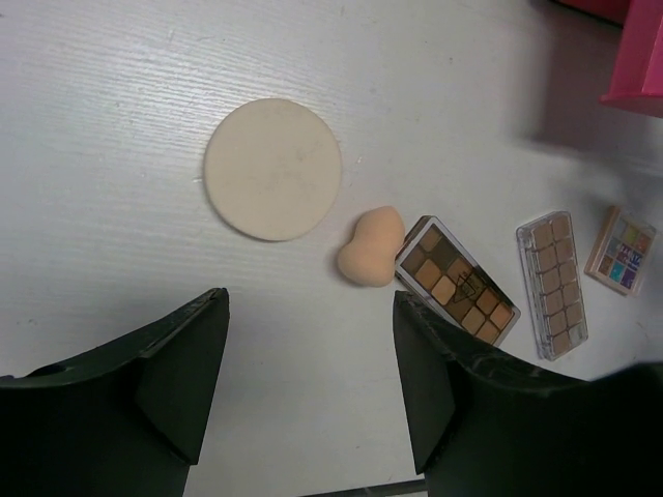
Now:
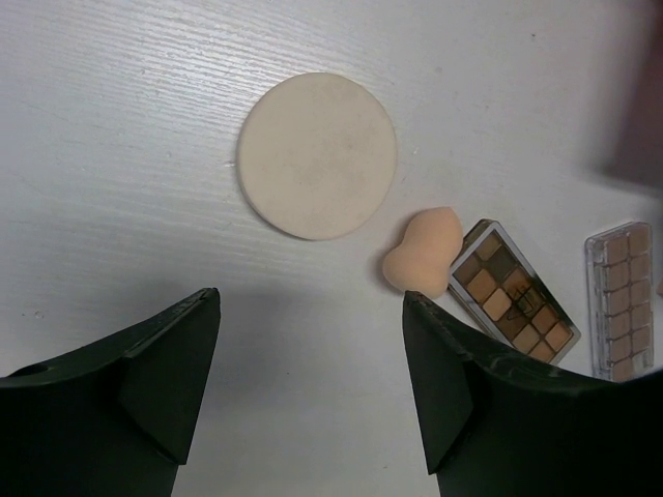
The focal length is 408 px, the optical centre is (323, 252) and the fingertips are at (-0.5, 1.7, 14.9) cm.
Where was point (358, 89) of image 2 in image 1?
[304, 110]
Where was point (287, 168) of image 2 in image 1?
[248, 181]
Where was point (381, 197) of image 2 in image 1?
[331, 200]
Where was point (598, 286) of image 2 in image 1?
[531, 269]
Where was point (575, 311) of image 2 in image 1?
[514, 292]
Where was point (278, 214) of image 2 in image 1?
[243, 221]
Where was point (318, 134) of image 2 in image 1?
[272, 150]
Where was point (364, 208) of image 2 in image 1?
[317, 211]
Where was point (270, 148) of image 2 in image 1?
[231, 164]
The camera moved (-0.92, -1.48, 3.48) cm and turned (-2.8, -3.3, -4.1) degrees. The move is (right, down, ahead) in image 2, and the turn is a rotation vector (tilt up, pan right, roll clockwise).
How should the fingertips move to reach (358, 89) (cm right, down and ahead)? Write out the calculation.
Match in image 1: (304, 110)
Lens distortion: small
Corrected for the turn = (304, 110) rotated by (2.8, 3.3, 4.1) degrees = (338, 87)
Shift in x = 338 − 358 = -20 px
Pixels from centre = 338 − 323 = 15 px
Depth = (focal length × move right − pixels from centre × move ahead) / shift = (408 × (-0.92) − 15 × 3.48) / (-20) = (-375.36 − 52.2) / (-20) = -427.56 / (-20) = 21.4 cm
Right of the camera = (x − centre x) × depth / focal length = (358 − 323) × 21.4 / 408 = 1.8 cm
Down from the camera = (y − centre y) × depth / focal length = (89 − 252) × 21.4 / 408 = -8.5 cm
From the fingertips = (right, down, depth) − fingertips = (1.8, -8.5, 21.4) − (-0.5, 1.7, 14.9) = (2.3, -10.2, 6.5) cm
Would the fingertips close on that exact spot? no
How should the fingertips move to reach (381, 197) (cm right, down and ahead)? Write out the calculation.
Match in image 1: (331, 200)
Lens distortion: small
Corrected for the turn = (331, 200) rotated by (2.8, 3.3, 4.1) degrees = (359, 181)
Shift in x = 359 − 381 = -22 px
Pixels from centre = 359 − 323 = 36 px
Depth = (focal length × move right − pixels from centre × move ahead) / shift = (408 × (-0.92) − 36 × 3.48) / (-22) = (-375.36 − 125.28) / (-22) = -500.64 / (-22) = 22.8 cm
Right of the camera = (x − centre x) × depth / focal length = (381 − 323) × 22.8 / 408 = 3.2 cm
Down from the camera = (y − centre y) × depth / focal length = (197 − 252) × 22.8 / 408 = -3.1 cm
From the fingertips = (right, down, depth) − fingertips = (3.2, -3.1, 22.8) − (-0.5, 1.7, 14.9) = (3.7, -4.8, 7.9) cm
Would the fingertips close on that exact spot? no
